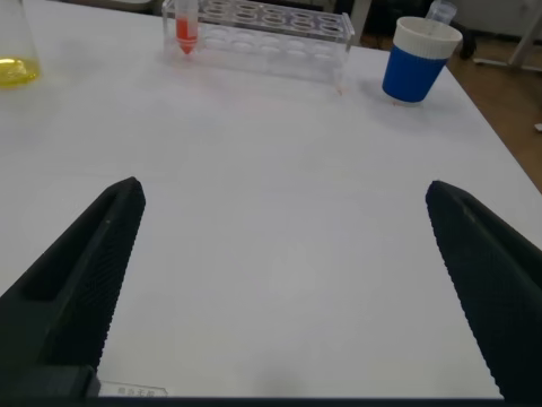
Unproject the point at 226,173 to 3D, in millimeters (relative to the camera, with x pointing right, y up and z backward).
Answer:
(-42, 28, -346)

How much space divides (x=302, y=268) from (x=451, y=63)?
2.959 metres

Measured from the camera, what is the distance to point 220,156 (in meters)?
0.364

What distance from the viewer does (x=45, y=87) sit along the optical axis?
1.343 feet

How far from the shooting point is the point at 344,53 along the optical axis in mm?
497

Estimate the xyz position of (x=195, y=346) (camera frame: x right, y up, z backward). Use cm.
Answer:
(-4.7, -8.9, -22.5)

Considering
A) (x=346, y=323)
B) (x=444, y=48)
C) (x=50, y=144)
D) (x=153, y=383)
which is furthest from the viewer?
(x=444, y=48)

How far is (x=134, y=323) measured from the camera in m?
0.229

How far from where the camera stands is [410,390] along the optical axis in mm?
226

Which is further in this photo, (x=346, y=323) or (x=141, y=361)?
(x=346, y=323)

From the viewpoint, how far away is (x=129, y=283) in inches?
9.80

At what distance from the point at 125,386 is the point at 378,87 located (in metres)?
0.482

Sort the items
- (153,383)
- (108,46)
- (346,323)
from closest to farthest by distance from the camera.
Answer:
1. (153,383)
2. (346,323)
3. (108,46)

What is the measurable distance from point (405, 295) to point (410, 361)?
0.166 ft

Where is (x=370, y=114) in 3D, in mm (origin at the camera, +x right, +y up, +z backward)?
(126, 112, -467)

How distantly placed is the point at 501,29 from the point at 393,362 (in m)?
3.963

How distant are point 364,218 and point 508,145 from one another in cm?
202.0

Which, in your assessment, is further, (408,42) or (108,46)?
(108,46)

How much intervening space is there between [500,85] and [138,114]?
282.9cm

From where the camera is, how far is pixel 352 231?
1.035 ft

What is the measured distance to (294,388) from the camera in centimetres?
21.6

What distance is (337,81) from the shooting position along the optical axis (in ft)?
1.689

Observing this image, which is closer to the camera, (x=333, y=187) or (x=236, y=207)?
(x=236, y=207)
